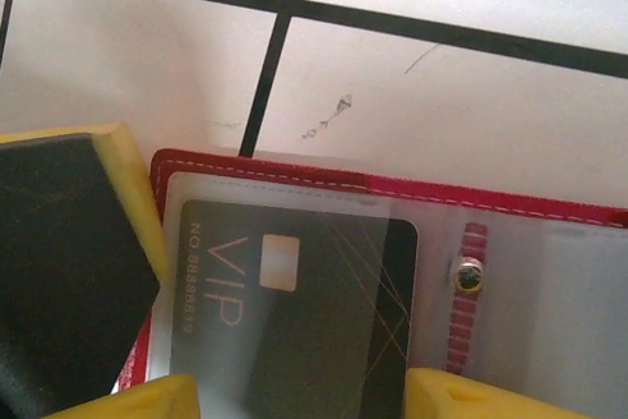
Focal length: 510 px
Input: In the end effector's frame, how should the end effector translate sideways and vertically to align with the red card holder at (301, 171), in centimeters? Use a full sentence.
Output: The sideways and vertical offset from the gripper's axis to the red card holder at (301, 171) is 0.1 centimeters right and 3.2 centimeters up.
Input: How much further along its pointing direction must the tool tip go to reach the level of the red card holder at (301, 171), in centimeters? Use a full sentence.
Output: The approach-axis offset between the TCP and the red card holder at (301, 171) is 3.2 centimeters.
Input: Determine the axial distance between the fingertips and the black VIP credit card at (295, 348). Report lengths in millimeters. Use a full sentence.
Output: Moving straight along its axis, the tool tip reaches the level of the black VIP credit card at (295, 348) after 14 millimeters.
